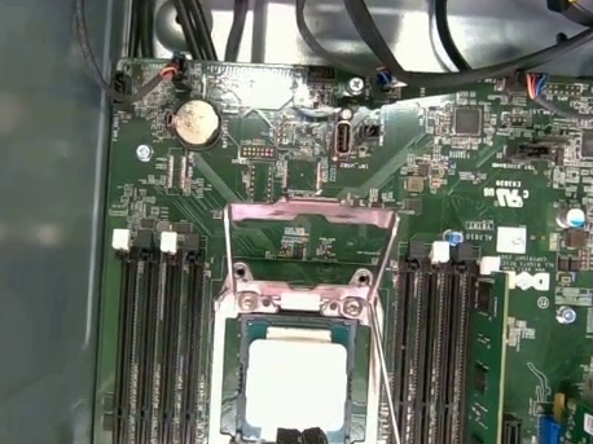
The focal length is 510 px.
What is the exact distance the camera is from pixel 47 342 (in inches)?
7.17

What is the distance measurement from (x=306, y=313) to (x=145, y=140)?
10.7cm

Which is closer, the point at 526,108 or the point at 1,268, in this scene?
the point at 1,268

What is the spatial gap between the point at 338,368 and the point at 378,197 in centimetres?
7.8

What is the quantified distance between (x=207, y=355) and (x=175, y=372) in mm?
16

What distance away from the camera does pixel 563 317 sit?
0.233m

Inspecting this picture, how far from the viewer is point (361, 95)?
0.776ft

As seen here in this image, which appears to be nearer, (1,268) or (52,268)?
(1,268)

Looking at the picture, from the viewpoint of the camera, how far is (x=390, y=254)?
233 millimetres

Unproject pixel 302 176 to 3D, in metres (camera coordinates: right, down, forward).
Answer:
(0.002, -0.020, 0.234)

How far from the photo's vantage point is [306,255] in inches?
9.15

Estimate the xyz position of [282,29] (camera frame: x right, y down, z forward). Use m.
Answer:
(-0.007, -0.094, 0.251)

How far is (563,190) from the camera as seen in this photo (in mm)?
237

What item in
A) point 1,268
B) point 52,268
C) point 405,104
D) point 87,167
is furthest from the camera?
point 405,104

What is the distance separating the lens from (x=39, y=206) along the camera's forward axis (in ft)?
0.565

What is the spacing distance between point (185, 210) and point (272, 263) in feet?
0.152

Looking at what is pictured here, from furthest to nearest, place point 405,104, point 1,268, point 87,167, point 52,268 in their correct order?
point 405,104, point 87,167, point 52,268, point 1,268

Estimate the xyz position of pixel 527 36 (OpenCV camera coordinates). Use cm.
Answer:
(11.2, -9.0, 25.4)

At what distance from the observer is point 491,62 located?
9.94 inches

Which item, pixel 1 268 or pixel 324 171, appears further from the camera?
pixel 324 171

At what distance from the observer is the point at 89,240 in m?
0.221

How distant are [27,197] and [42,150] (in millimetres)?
19

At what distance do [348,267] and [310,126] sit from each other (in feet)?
0.218
